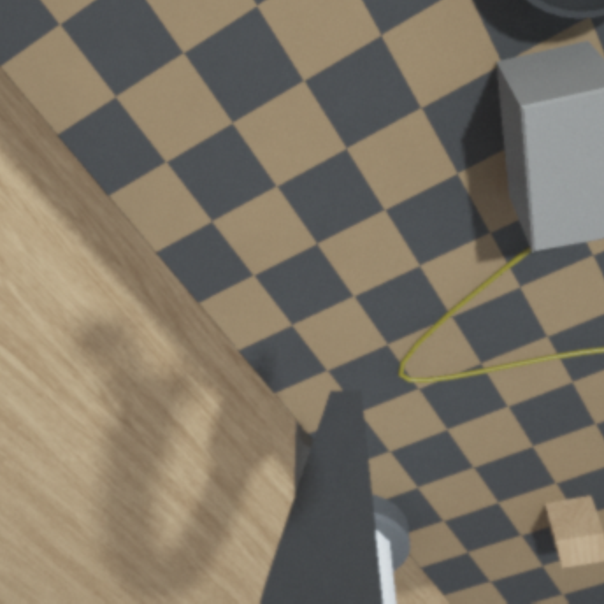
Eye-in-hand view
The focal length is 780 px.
[request] does the block near (564,144) fall within 400 millimetres of gripper tips
[reply] yes
[request] whats the distance to pixel (329,14) from the gripper fingers
(Unit: mm) Leave out the unit.
[reply] 308
[request] Let me know the depth of pixel (504,171). (Unit: mm) Leave out the unit.
[reply] 427
[request] Is the fingertip distance to pixel (86,134) shorter than 200 millimetres?
[reply] no
